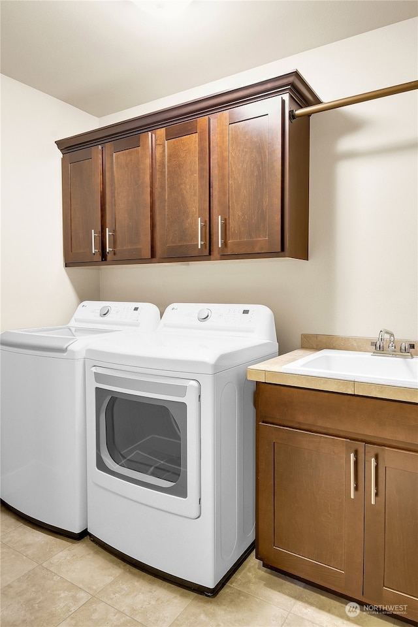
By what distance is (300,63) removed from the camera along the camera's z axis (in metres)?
2.21

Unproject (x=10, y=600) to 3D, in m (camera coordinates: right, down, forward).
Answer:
(-0.78, 1.13, 1.61)

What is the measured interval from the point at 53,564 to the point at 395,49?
9.37ft

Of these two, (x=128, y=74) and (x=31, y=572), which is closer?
(x=31, y=572)

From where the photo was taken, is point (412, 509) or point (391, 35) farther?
point (391, 35)

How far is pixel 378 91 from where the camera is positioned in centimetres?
170

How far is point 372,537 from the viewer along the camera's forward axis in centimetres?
145

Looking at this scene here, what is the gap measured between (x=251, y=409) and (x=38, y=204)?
1935 mm

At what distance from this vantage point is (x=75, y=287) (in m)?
2.98

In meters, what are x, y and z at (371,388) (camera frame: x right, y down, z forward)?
(0.56, 0.26, 1.41)

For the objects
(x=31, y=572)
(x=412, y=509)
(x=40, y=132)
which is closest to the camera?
(x=412, y=509)

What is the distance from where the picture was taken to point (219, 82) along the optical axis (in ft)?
8.20

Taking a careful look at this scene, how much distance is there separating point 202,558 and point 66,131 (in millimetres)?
2723

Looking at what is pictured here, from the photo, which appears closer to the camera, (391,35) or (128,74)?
(391,35)

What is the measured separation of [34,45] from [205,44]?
0.90m

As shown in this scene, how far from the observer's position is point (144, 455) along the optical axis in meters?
1.78

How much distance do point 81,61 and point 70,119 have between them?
63 cm

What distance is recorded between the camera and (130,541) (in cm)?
179

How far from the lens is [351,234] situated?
2092 millimetres

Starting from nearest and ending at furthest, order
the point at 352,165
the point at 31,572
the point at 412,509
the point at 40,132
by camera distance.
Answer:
1. the point at 412,509
2. the point at 31,572
3. the point at 352,165
4. the point at 40,132

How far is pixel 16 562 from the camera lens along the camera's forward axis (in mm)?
1832

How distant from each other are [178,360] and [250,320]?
2.08ft

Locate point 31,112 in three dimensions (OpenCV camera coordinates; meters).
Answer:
(-1.13, -1.29, 2.61)
